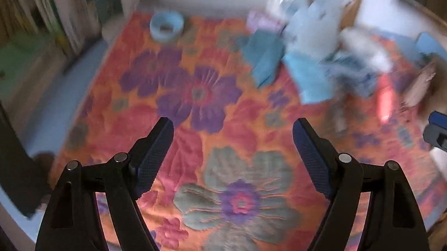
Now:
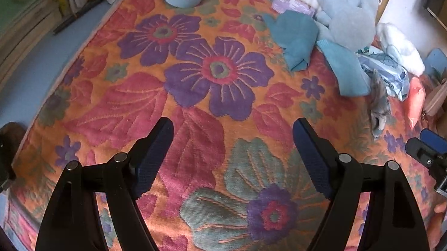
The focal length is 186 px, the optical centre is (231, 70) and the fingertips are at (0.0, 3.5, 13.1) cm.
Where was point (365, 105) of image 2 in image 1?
[328, 109]
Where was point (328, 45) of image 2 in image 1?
[292, 58]
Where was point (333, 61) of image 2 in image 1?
[298, 73]
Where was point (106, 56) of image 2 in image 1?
[111, 92]
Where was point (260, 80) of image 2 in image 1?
[231, 99]
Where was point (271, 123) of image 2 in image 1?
[239, 133]
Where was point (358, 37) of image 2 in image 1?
[321, 47]
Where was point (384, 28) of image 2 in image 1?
[345, 35]
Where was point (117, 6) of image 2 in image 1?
[113, 46]
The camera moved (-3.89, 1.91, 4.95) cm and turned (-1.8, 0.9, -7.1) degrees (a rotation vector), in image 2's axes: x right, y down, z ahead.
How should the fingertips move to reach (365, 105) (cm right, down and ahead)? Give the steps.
In image 1: (328, 109)
Lens distortion: too large to triangulate
Depth ≈ 19.2 cm
Right of the camera ≈ 17.4 cm
Down from the camera ≈ 4.6 cm
From the fingertips = (right, down, depth) − fingertips = (17.4, 4.6, 19.2) − (0.0, 3.5, 13.1) = (17.4, 1.1, 6.1) cm
Between the fingers? no
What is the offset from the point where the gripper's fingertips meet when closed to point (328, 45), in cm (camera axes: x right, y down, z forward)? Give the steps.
In image 1: (292, 58)
Lens distortion: too large to triangulate
Depth ≈ 22.3 cm
Right of the camera ≈ 12.9 cm
Down from the camera ≈ -3.4 cm
From the fingertips = (right, down, depth) − fingertips = (12.9, -3.4, 22.3) − (0.0, 3.5, 13.1) = (12.9, -6.9, 9.2) cm
Between the fingers? no
